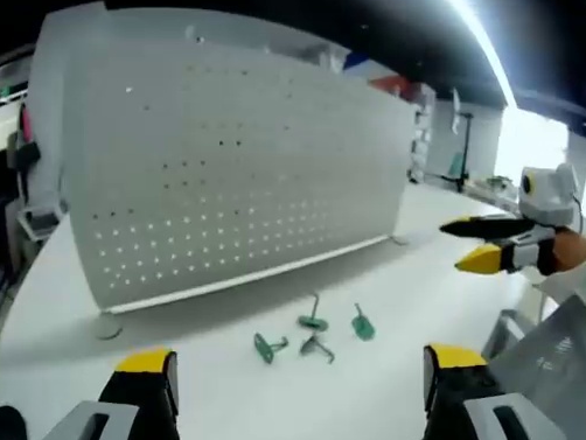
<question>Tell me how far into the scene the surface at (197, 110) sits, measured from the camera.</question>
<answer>11.0 inches, roughly.</answer>
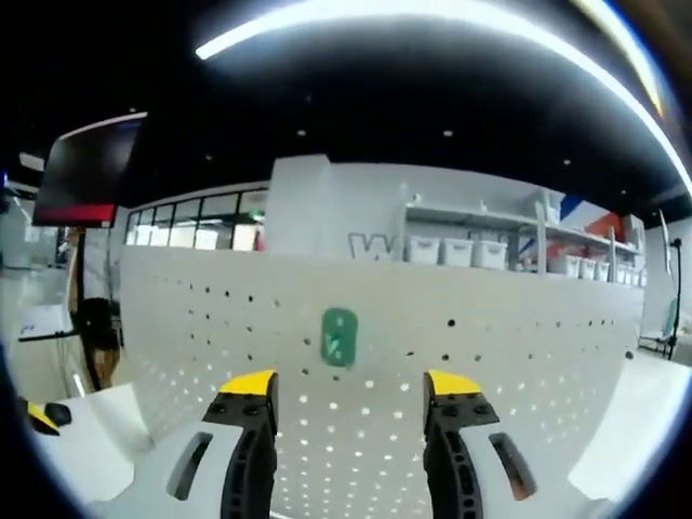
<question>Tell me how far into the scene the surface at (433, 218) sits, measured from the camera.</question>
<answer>88.8 inches, roughly.</answer>
